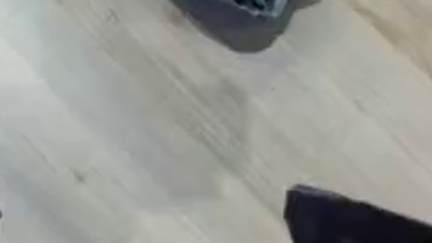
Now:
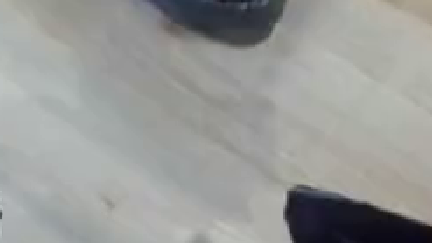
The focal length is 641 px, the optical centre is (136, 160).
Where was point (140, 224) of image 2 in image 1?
[106, 205]
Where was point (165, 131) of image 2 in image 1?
[148, 119]
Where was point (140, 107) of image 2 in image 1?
[129, 89]
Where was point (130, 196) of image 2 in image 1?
[101, 175]
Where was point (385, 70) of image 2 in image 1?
[372, 104]
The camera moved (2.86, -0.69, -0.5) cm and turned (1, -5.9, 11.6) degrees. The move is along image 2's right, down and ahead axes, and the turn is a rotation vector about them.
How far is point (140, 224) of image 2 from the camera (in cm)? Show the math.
Match in image 1: (106, 205)
Lens distortion: small
Without the rotation = (106, 205) rotated by (-1, 5.9, -11.6) degrees = (182, 215)
Parallax in x = 182 - 140 = 42 px
Pixels from centre = 182 - 136 = 46 px
Depth = (focal length · move right - pixels from centre · move ahead) / parallax = (641 · 2.86 - 46 · (-0.5)) / 42 = (1833.26 - (-23)) / 42 = 1856.26 / 42 = 44.2 cm
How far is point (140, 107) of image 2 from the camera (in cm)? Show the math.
Match in image 1: (129, 89)
Lens distortion: small
Without the rotation = (129, 89) rotated by (-1, 5.9, -11.6) degrees = (182, 96)
Parallax in x = 182 - 140 = 42 px
Pixels from centre = 182 - 136 = 46 px
Depth = (focal length · move right - pixels from centre · move ahead) / parallax = (641 · 2.86 - 46 · (-0.5)) / 42 = (1833.26 - (-23)) / 42 = 1856.26 / 42 = 44.2 cm
